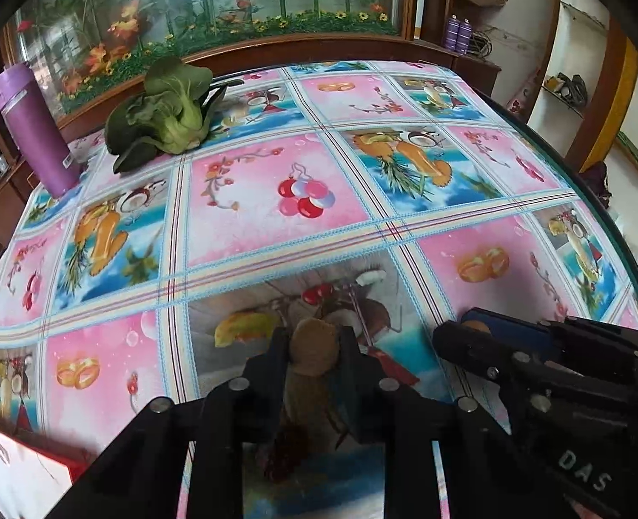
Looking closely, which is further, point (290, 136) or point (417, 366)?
point (290, 136)

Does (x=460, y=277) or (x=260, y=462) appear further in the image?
(x=460, y=277)

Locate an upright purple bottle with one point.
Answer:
[34, 130]

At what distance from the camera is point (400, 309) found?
135 mm

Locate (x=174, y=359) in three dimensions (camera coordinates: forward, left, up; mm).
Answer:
(117, 77, -53)

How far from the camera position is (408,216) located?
0.173 meters

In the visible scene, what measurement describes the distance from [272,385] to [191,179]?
19.0cm

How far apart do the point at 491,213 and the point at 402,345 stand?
0.463 feet

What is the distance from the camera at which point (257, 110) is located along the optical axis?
27.2cm

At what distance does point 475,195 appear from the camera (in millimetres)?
191

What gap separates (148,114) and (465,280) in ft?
0.906

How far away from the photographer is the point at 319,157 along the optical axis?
210 millimetres

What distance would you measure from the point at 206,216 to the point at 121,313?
0.297 ft

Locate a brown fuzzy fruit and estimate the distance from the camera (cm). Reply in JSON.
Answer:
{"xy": [312, 341], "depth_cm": 11.0}

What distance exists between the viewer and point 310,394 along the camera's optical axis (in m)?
0.111

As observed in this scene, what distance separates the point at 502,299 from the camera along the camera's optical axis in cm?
13.7

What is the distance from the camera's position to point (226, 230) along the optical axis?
16.6 centimetres

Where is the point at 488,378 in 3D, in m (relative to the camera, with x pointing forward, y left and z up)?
(0.078, -0.067, -0.045)

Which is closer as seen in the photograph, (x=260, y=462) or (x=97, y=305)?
(x=260, y=462)

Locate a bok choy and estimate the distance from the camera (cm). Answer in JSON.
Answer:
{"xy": [166, 113], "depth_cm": 17.8}
